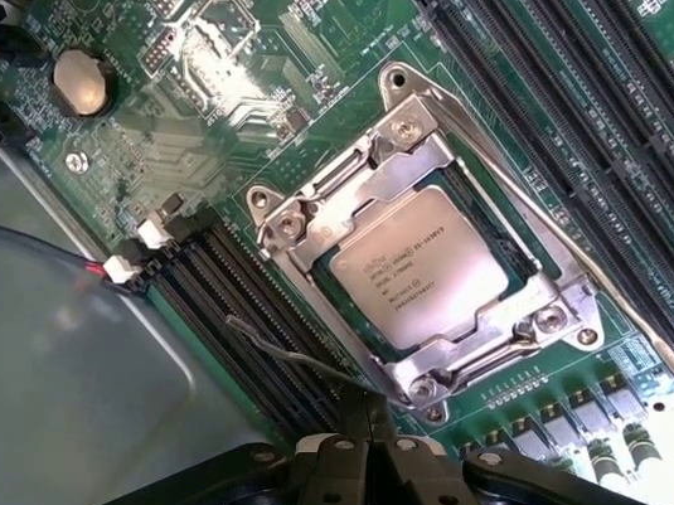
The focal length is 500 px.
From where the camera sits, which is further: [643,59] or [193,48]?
[193,48]

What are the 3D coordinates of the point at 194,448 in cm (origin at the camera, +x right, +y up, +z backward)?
(-4.9, -6.8, -16.8)

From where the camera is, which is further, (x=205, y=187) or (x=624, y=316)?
(x=205, y=187)

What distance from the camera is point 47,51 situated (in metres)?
0.167

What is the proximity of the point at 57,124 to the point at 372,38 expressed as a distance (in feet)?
0.378

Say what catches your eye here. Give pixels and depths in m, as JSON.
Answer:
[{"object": "motherboard", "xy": [213, 120], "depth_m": 0.160}, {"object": "cpu", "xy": [420, 267], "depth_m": 0.149}, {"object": "socket", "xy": [285, 228], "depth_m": 0.159}, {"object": "board", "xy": [213, 93], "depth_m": 0.158}]

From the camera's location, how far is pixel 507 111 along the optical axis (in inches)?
5.30

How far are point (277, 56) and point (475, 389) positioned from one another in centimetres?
12.4

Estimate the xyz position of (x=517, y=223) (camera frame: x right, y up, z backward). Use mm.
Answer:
(52, 8, -145)

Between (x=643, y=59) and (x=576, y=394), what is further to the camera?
(x=576, y=394)

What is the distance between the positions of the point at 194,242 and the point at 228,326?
33mm

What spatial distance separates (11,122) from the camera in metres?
0.174

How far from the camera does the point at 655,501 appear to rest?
162mm

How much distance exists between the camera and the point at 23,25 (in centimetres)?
16.6

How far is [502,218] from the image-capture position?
0.460ft

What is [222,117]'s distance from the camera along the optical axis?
0.159m

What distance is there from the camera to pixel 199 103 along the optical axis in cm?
16.0
